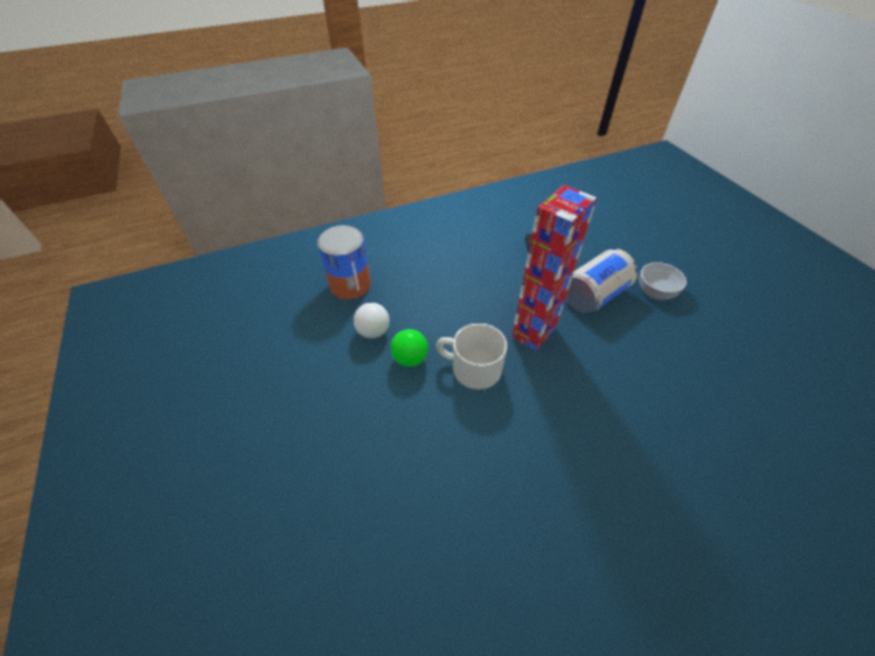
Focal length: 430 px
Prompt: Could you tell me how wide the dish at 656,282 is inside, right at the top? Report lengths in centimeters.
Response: 7.0

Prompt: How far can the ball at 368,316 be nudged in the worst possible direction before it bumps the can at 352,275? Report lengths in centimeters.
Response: 5.5

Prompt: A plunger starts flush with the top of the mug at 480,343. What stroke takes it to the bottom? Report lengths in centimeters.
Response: 5.9

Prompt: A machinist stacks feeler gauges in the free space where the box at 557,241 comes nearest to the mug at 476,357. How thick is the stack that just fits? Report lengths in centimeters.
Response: 4.8

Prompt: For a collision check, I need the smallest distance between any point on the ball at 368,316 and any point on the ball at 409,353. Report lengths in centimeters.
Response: 2.8

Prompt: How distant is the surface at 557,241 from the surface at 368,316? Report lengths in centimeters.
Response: 30.3

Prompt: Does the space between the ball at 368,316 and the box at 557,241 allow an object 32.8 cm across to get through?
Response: Nope

